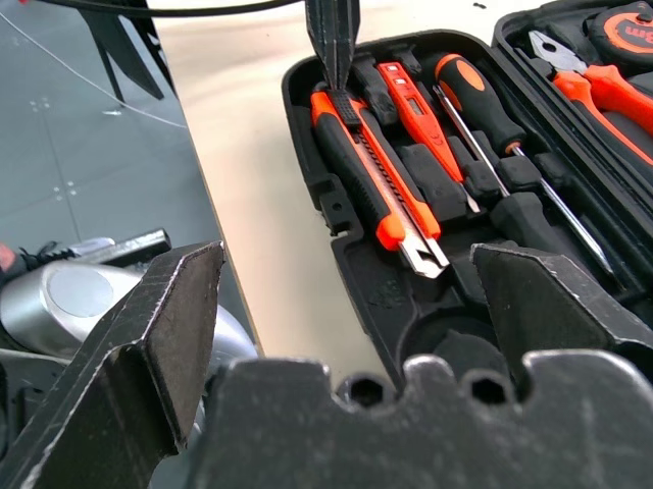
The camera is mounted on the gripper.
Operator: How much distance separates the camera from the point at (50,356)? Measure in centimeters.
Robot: Looks like 32.0 centimeters.
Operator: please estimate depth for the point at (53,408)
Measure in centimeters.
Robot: About 5.1 centimeters from the camera.
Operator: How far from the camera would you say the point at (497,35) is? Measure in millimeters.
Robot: 267 millimeters.
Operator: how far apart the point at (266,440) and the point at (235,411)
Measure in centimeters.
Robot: I get 0.6 centimeters.
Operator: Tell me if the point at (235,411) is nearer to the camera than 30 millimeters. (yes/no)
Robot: No
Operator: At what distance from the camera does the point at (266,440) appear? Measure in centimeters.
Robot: About 4.4 centimeters.
